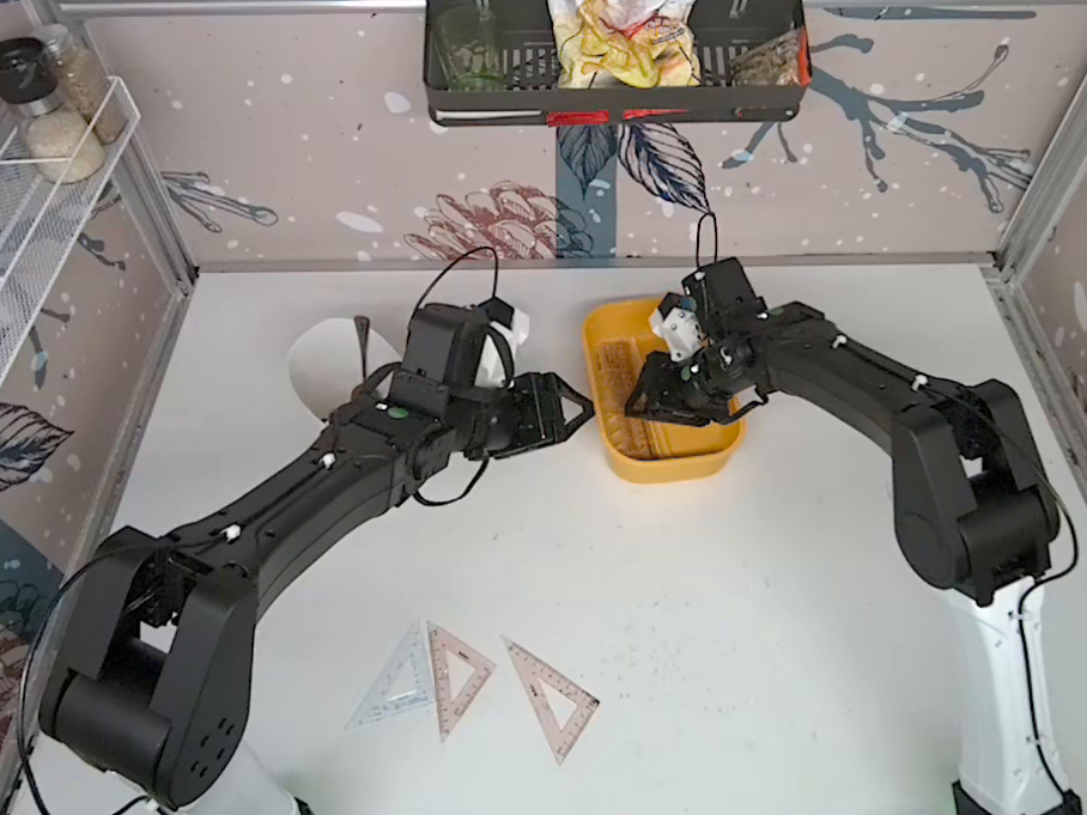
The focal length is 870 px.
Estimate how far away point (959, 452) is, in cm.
64.1
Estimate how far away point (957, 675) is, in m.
0.64
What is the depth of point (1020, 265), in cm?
124.3
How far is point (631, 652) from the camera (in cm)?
88.4
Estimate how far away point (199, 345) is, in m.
1.17
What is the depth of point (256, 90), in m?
1.07
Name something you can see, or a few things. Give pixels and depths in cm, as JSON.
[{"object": "clear short stencil ruler", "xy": [823, 730], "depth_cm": 83.5}, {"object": "clear long stencil ruler", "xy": [615, 670], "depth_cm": 86.8}, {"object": "glass jar on shelf", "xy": [84, 80], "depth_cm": 86.3}, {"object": "clear triangle set square", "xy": [382, 705], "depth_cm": 85.0}, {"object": "black lid jar on shelf", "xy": [23, 71], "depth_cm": 78.5}]
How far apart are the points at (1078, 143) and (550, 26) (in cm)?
69.2
